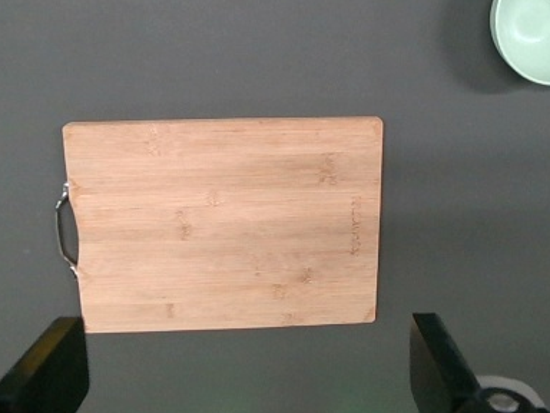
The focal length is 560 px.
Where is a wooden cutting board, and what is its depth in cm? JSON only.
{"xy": [218, 224], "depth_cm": 60.3}
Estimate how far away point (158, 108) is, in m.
0.58
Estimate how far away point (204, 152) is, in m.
0.58
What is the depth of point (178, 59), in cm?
57.1
